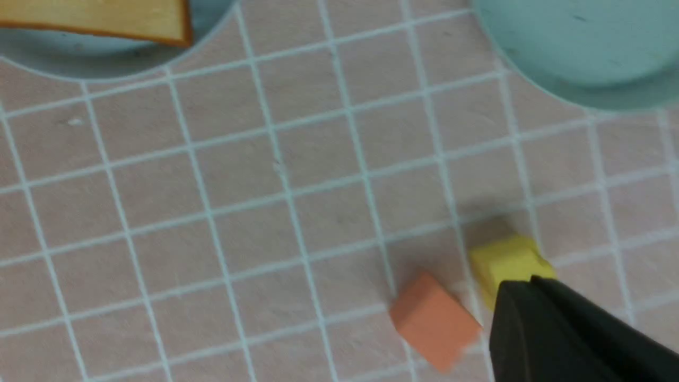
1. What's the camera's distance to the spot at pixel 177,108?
0.281 meters.
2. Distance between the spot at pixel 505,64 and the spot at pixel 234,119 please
0.167 meters.
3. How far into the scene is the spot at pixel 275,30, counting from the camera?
0.282 meters.
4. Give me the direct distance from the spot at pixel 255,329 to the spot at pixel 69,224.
0.125 meters.
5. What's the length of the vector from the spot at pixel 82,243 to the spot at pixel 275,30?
0.169 meters.
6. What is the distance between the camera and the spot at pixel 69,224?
0.281 meters.
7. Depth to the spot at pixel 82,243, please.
0.282 meters.
